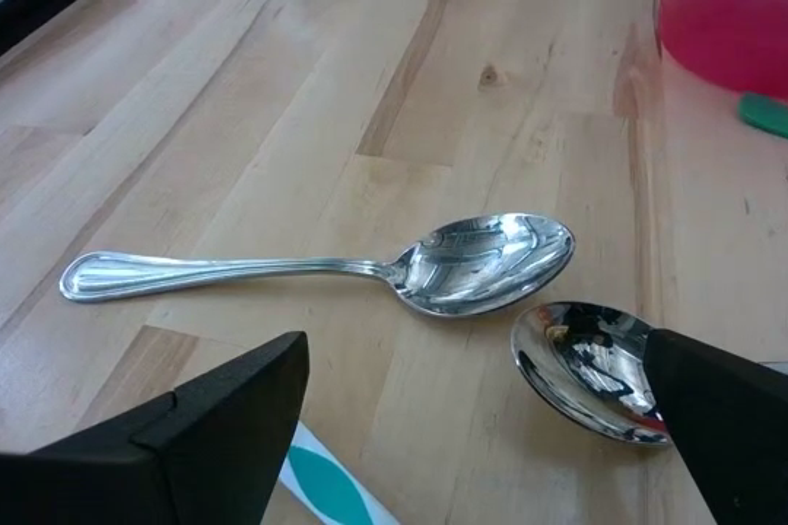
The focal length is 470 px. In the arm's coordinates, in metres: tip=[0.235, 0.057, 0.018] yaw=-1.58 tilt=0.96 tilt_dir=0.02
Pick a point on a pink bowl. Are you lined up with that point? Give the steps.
Pink bowl: at (778, 48)
Where the gripper would land if lowered straight down: (474, 408)
Offset right in the picture ≈ 0.128 m
Offset up in the picture ≈ 0.133 m
Picture right, in the arm's axes = (cos(yaw), sin(yaw)) = (cos(-1.58), sin(-1.58)) = (-0.009, -1.000)
Picture up, in the arm's axes = (-sin(yaw), cos(yaw)) = (1.000, -0.009)
Move = offset right × picture right + offset up × picture up = 0.128 × (-0.009, -1.000) + 0.133 × (1.000, -0.009) = (0.132, -0.129) m
New position = tip + move = (0.235, 0.057) + (0.132, -0.129) = (0.367, -0.072) m
Distance to move = √(0.132² + (-0.129)²) = 0.185 m
Lined up (within 0.02 m)? 0.185 ≥ 0.02, so no
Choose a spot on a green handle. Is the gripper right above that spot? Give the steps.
Green handle: at (769, 115)
Where the gripper would land if lowered straight down: (474, 408)
Offset right in the picture ≈ 0.138 m
Offset up in the picture ≈ 0.128 m
Picture right, in the arm's axes = (cos(yaw), sin(yaw)) = (cos(-1.58), sin(-1.58)) = (-0.009, -1.000)
Picture up, in the arm's axes = (-sin(yaw), cos(yaw)) = (1.000, -0.009)
Move = offset right × picture right + offset up × picture up = 0.138 × (-0.009, -1.000) + 0.128 × (1.000, -0.009) = (0.127, -0.139) m
New position = tip + move = (0.235, 0.057) + (0.127, -0.139) = (0.362, -0.082) m
Distance to move = √(0.127² + (-0.139)²) = 0.188 m
Lined up (within 0.02 m)? 0.188 ≥ 0.02, so no
